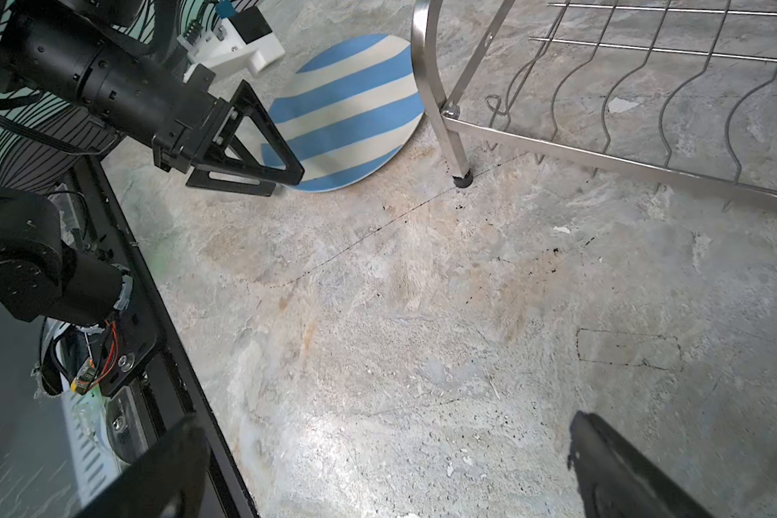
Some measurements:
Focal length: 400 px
Need to align with the rack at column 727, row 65: what's my horizontal and vertical correction? Answer in a sentence. Answer: To aim the arm at the rack, jog it 259 mm to the right and 45 mm up.
How far must you still advance to be level with the blue-and-white striped plate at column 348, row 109? Answer in a sentence. Answer: Along the gripper's pointing direction, the blue-and-white striped plate lies ahead of the fingertips by 375 mm.
Does the blue-and-white striped plate lie on the left-hand or right-hand side of the gripper? Answer in a sentence. Answer: For alignment with the blue-and-white striped plate, the direction of travel is left.
